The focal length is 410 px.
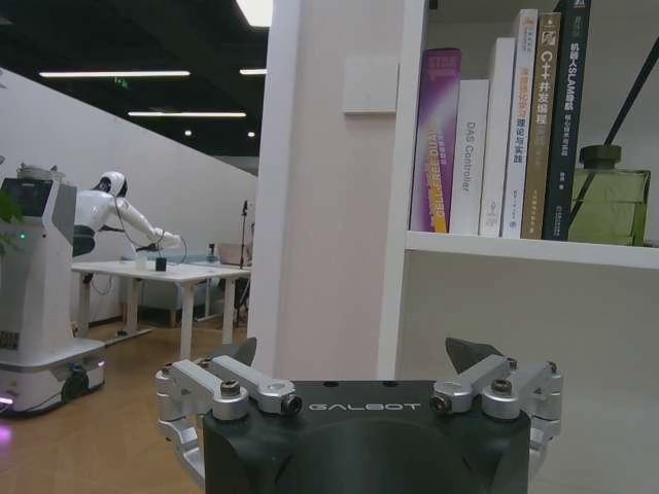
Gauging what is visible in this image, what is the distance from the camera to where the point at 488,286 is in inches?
23.23

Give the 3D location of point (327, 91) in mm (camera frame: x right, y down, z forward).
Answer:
(-1, -260, 650)

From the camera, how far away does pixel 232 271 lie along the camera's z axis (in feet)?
11.552

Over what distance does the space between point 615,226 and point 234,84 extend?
20.505 feet

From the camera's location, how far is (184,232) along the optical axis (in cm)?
480.1

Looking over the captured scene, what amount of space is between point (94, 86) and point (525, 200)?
7.627 meters

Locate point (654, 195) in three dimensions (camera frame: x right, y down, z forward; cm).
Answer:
(44.5, -7.8, 54.5)

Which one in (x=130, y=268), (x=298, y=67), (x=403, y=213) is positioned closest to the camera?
(x=403, y=213)

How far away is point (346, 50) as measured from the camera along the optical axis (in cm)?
64.3

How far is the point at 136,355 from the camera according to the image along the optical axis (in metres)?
3.182

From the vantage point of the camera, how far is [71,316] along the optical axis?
129.16 inches

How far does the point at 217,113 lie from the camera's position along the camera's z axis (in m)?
6.096

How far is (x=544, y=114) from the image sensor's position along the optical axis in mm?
405

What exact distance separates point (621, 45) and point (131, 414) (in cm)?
251.7

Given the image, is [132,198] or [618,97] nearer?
[618,97]

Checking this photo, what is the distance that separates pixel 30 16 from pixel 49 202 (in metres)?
4.703

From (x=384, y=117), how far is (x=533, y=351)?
414mm

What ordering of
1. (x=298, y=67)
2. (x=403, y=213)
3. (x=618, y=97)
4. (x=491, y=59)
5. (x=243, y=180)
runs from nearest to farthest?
1. (x=403, y=213)
2. (x=491, y=59)
3. (x=618, y=97)
4. (x=298, y=67)
5. (x=243, y=180)

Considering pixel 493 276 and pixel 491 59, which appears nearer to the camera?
pixel 491 59

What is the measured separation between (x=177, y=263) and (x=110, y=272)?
74.8 centimetres

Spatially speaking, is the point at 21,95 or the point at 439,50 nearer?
the point at 439,50

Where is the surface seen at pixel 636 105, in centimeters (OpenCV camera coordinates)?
(42.3, -20.1, 54.8)

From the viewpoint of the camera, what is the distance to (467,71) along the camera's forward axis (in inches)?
23.18
